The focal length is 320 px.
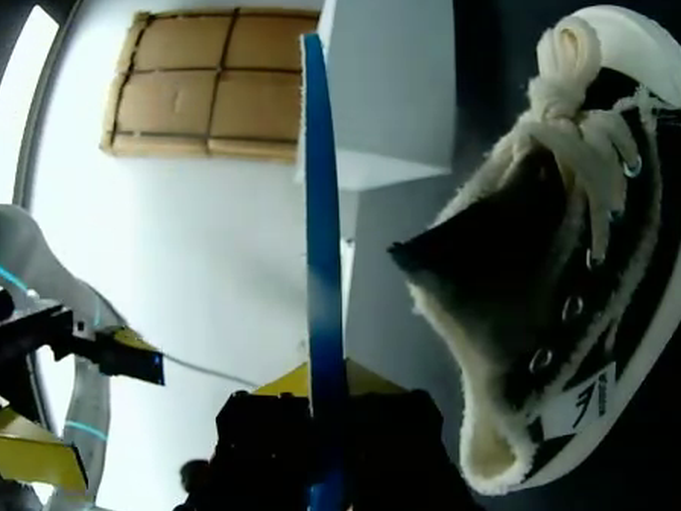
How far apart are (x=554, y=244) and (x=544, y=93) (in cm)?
5.9

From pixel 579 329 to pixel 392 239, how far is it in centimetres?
39.1

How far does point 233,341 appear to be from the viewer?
1.526 meters

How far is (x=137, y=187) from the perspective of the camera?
53.50 inches

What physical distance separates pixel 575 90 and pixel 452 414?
273 mm

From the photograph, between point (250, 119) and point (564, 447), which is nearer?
point (564, 447)

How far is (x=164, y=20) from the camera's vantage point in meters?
1.175

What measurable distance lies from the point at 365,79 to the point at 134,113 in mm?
1472

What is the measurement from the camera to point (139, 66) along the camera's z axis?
118.3 centimetres

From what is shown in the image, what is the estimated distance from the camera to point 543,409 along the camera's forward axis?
0.288ft

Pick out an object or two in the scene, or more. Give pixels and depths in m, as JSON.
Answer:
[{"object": "insole", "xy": [319, 269], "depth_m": 0.084}, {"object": "shoe", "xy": [575, 269], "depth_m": 0.076}]

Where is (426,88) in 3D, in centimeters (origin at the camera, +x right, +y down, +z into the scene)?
(8.9, -17.0, 29.1)

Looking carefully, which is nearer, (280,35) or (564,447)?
(564,447)

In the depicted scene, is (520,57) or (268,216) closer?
(520,57)

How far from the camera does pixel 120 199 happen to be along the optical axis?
1.346m

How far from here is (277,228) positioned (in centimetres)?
150.0

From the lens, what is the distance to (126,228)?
4.487 ft

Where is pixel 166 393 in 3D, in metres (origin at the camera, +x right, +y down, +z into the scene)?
(-0.940, 0.757, 1.457)
